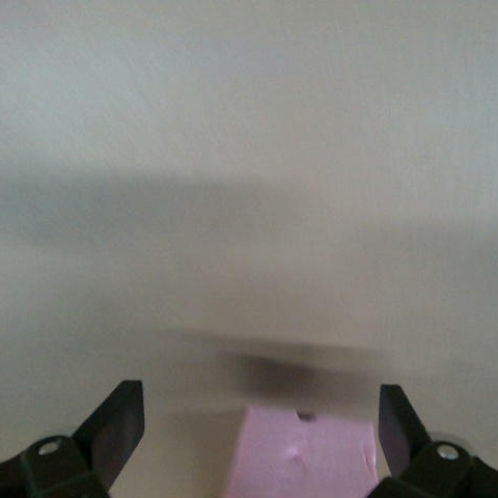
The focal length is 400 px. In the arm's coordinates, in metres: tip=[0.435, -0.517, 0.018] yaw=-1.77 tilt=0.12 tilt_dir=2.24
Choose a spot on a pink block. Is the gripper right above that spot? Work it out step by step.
Pink block: pixel (289, 457)
Going straight down, the gripper lands at: (270, 372)
Error right in the picture ≈ 0.011 m
Error up in the picture ≈ -0.021 m
Picture right, in the arm's axes = (cos(yaw), sin(yaw)) = (cos(-1.77), sin(-1.77)) = (-0.198, -0.980)
Picture up, in the arm's axes = (-sin(yaw), cos(yaw)) = (0.980, -0.198)
Move = error right · picture right + error up · picture up = 0.011 · (-0.198, -0.980) + (-0.021) · (0.980, -0.198) = (-0.023, -0.007) m
Target = tip + move = (0.435, -0.517) + (-0.023, -0.007) = (0.412, -0.524) m
Length of the move = √((-0.023)² + (-0.007)²) = 0.024 m
Lined up (within 0.02 m)? 0.024 ≥ 0.02, so no
